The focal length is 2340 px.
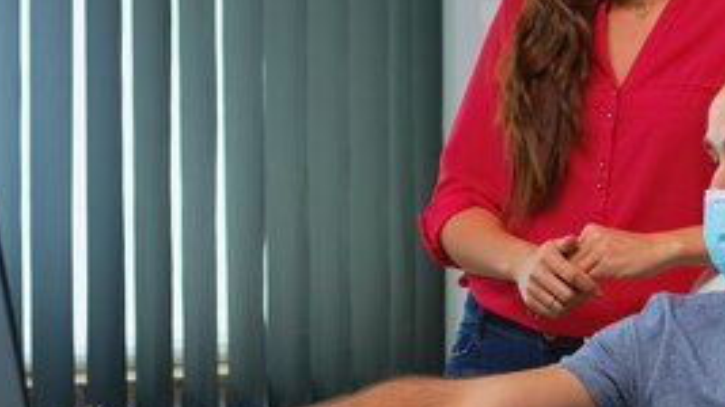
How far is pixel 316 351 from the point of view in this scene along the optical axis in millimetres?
4406

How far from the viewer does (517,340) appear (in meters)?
2.57

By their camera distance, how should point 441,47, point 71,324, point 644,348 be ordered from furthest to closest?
point 441,47, point 71,324, point 644,348

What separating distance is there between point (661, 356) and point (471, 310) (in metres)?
0.44

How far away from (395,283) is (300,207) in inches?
12.7

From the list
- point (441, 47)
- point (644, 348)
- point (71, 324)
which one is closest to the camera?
point (644, 348)

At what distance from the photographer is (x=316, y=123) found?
4.38m

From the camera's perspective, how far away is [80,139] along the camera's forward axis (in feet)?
13.2

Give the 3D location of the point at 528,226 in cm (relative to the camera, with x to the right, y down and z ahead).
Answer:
(19, 3, 261)

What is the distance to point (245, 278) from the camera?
423cm

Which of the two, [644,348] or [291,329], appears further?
[291,329]

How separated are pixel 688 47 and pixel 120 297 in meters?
1.69

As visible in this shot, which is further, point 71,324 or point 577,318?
point 71,324

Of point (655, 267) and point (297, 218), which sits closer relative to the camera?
point (655, 267)

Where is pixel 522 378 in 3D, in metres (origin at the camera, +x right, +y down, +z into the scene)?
(0.15, 0.17, 2.25)

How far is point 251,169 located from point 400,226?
0.42m

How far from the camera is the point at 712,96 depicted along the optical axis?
255 centimetres

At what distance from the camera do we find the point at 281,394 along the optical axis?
431 centimetres

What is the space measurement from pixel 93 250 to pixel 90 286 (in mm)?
60

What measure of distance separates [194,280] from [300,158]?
0.35 metres

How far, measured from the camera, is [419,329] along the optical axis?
4.59 metres

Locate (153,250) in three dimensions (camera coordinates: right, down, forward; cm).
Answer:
(-36, 8, 407)

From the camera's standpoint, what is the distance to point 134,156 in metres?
4.06
